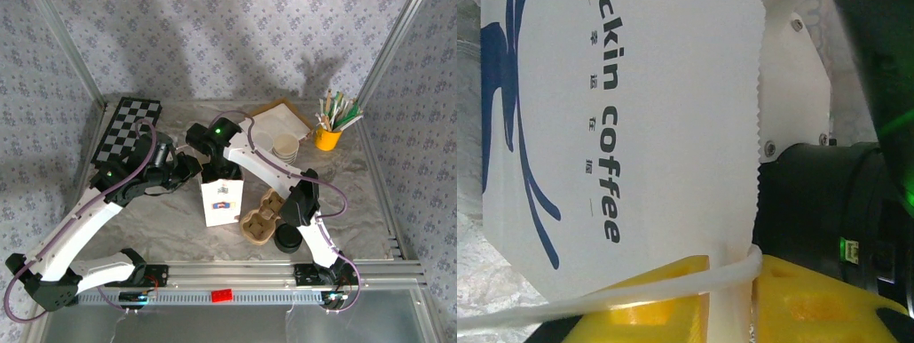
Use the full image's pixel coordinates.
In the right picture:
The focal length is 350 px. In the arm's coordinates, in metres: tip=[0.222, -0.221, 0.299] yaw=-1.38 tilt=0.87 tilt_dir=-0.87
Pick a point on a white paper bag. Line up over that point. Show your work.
White paper bag: pixel (615, 108)
Where the gripper would land: (640, 236)
Error right in the picture ≈ 0.001 m
Error up in the picture ≈ 0.047 m
Picture right, in the arm's axes = (cos(yaw), sin(yaw)) = (cos(-1.38), sin(-1.38)) = (0.190, -0.982)
Picture up, in the arm's axes = (-sin(yaw), cos(yaw)) = (0.982, 0.190)
Move = error right · picture right + error up · picture up = 0.001 · (0.190, -0.982) + 0.047 · (0.982, 0.190) = (0.046, 0.008) m
New position = tip + move = (0.222, -0.221) + (0.046, 0.008) = (0.268, -0.213) m
Length of the move = √(0.046² + 0.008²) = 0.047 m
Lined up already (within 0.02 m)? 0.047 ≥ 0.02, so no
